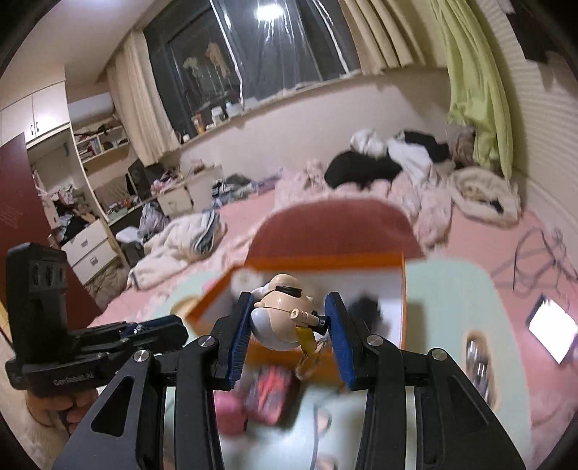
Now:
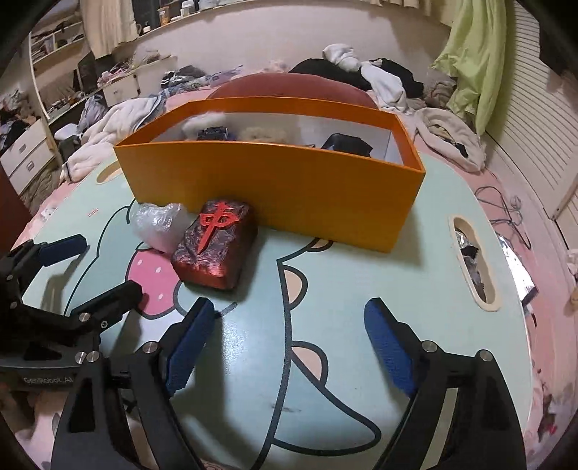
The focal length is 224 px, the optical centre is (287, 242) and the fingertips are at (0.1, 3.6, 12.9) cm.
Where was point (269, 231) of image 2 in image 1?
[310, 379]
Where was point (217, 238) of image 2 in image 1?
[270, 398]
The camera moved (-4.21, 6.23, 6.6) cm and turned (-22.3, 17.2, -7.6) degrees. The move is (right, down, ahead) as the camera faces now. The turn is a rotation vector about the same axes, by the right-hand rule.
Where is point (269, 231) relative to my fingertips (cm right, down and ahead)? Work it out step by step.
In image 1: (310, 379)
Lens distortion: too large to triangulate
Estimated depth ~ 16.1 cm
Right of the camera = (x - centre x) * depth / focal length = (269 - 287) * 16.1 / 224 = -1.3 cm
Down from the camera = (y - centre y) * depth / focal length = (231 - 242) * 16.1 / 224 = -0.8 cm
Offset = (right, down, depth) - fingertips = (-1.3, -0.8, 16.1) - (0.1, 3.6, 12.9) = (-1.4, -4.4, 3.2) cm
Between the fingers? no
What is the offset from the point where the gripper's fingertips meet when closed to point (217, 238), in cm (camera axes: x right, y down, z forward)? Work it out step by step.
In image 1: (270, 398)
Lens distortion: too large to triangulate
Estimated depth ~ 12.2 cm
Right of the camera ~ -4.0 cm
Down from the camera ~ -0.2 cm
Offset = (right, down, depth) - fingertips = (-4.0, -0.2, 12.2) - (0.1, 3.6, 12.9) = (-4.1, -3.8, -0.7) cm
Between the fingers? no
